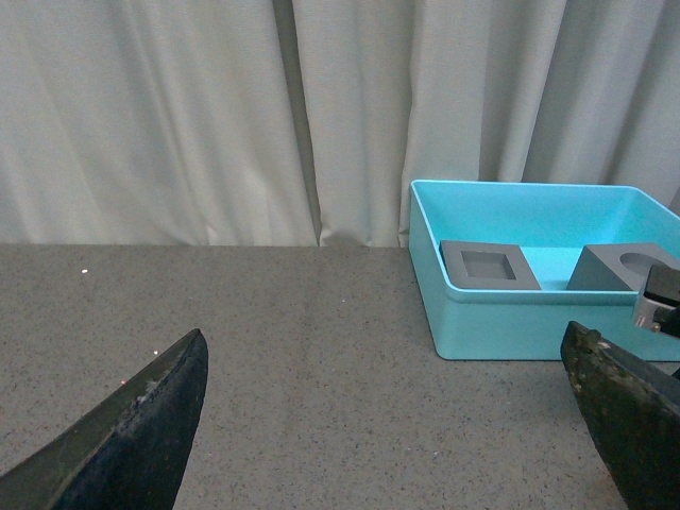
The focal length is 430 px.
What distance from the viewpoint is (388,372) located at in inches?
17.00

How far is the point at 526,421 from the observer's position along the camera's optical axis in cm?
38.7

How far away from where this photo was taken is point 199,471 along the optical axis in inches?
13.38

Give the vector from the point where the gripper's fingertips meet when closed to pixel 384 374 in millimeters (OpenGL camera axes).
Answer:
(35, -96, -327)

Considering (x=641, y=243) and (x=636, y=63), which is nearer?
(x=641, y=243)

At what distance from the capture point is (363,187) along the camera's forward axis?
1.873 feet

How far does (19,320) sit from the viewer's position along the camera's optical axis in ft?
1.56

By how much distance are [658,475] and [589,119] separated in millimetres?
586

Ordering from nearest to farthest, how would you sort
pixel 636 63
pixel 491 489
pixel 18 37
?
pixel 491 489
pixel 18 37
pixel 636 63

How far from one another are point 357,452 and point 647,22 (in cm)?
58.6

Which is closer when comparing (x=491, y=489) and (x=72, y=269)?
(x=491, y=489)

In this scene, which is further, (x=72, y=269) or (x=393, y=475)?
(x=72, y=269)

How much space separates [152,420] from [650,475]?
0.291 feet

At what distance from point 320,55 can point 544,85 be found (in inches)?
10.70

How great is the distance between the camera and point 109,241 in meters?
0.61

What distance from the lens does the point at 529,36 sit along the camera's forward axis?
47.8cm

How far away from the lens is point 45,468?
6.0 cm

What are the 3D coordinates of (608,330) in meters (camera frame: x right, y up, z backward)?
(0.267, -0.069, -0.417)

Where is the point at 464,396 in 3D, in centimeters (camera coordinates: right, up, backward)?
(12.1, -13.1, -40.9)

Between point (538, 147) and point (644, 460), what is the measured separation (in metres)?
0.58

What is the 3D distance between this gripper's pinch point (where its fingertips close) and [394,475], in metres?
0.29

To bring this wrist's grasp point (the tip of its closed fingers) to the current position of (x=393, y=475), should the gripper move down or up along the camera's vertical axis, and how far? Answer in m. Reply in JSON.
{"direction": "down", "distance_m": 0.155}

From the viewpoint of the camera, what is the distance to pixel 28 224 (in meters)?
0.59

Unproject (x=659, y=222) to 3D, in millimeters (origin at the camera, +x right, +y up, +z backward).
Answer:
(412, 50, -541)

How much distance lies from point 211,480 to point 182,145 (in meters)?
0.39

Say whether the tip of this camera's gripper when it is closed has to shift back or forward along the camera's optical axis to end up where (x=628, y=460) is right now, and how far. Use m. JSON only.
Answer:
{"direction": "back", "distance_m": 0.022}

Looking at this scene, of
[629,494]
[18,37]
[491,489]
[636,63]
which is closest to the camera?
[629,494]
